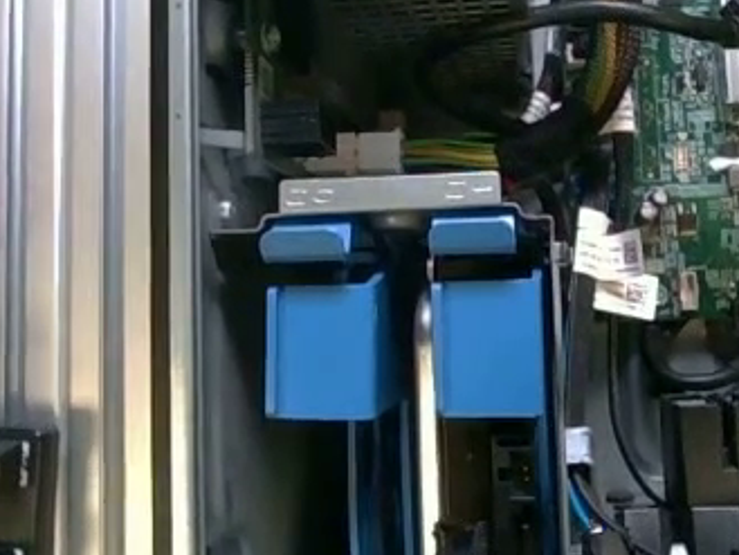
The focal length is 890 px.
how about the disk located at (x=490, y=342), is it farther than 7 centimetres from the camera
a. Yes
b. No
a.

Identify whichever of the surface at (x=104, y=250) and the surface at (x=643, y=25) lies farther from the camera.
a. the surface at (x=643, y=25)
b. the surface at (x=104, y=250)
b.

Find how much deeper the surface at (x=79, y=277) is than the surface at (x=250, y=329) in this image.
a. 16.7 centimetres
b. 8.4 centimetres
a.

